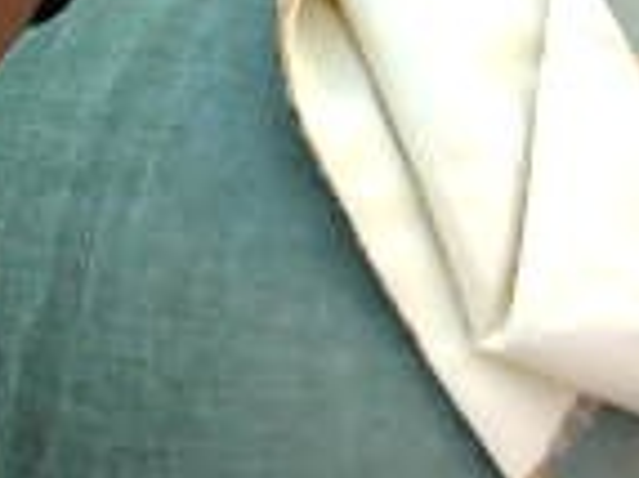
Camera-to-surface at <449, 225> range?
=> 116 millimetres.
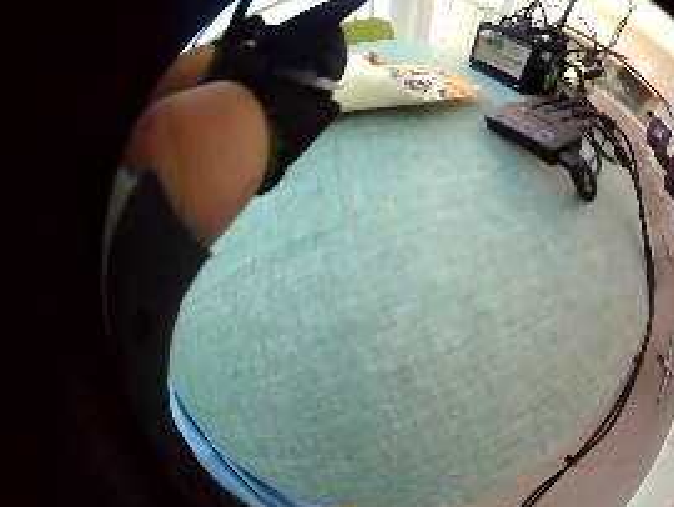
Camera-to-surface at <512, 288> range?
=> 87 millimetres.
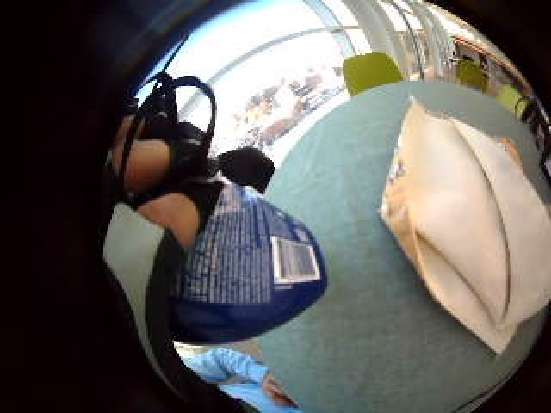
Camera-to-surface at <341, 264> range?
=> 144 millimetres.
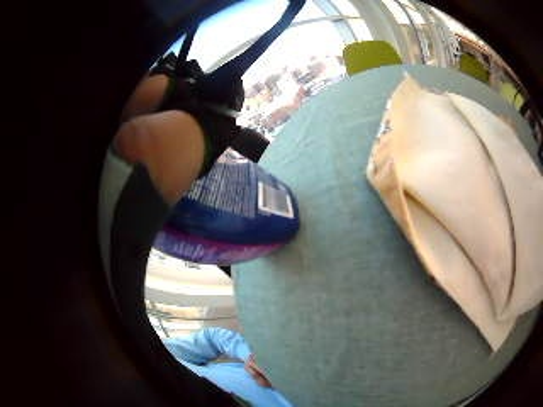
Camera-to-surface at <375, 180> range?
=> 110 millimetres.
